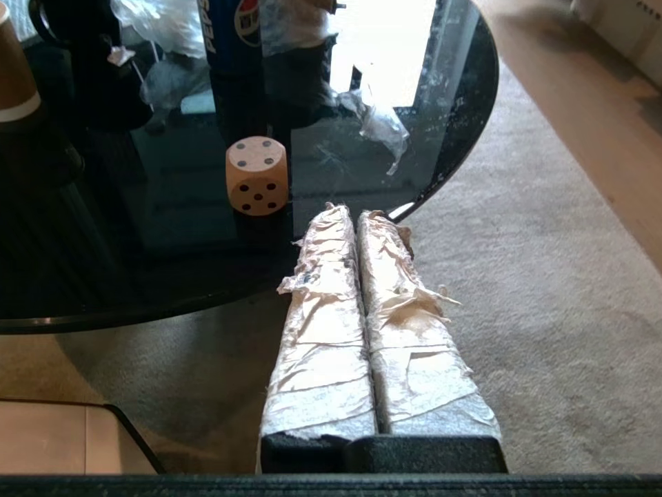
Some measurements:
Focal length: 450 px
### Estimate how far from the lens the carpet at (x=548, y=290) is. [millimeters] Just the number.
887

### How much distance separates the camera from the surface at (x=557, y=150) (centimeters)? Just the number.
116.5

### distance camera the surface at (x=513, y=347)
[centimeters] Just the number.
80.5

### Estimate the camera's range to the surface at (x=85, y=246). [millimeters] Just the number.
355

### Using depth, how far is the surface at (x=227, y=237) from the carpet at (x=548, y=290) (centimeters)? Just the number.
73.7

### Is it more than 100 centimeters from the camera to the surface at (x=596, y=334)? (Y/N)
N

